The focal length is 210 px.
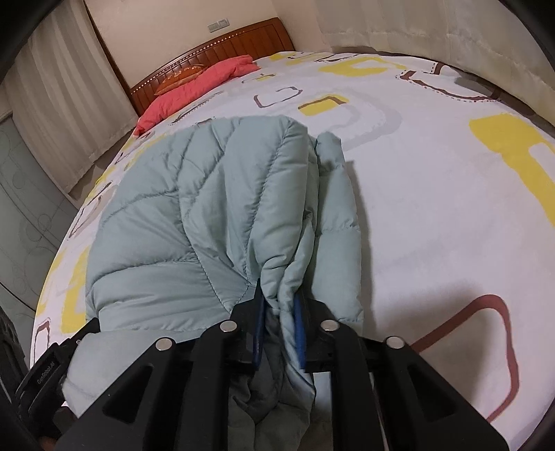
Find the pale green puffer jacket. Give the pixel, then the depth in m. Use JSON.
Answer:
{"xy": [194, 215], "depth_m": 0.133}

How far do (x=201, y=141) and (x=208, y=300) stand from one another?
125 mm

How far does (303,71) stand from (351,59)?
0.186 meters

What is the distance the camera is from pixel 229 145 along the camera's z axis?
142 mm

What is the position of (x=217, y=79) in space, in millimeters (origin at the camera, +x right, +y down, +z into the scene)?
(-368, -892, 948)

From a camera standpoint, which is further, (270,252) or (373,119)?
(373,119)

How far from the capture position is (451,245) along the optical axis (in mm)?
118

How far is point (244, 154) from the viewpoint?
0.130 metres

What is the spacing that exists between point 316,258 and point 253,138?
3.51 inches

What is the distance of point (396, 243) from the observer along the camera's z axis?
0.137m

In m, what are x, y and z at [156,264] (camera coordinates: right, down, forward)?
(-0.089, 0.022, 0.131)

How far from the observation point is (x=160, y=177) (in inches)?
6.07

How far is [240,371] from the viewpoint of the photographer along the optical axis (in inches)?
2.41

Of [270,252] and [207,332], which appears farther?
[270,252]

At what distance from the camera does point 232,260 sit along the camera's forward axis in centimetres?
13.0

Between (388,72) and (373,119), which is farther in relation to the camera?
(388,72)

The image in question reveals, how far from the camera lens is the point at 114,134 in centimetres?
132.2

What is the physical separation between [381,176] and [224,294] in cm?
16.6
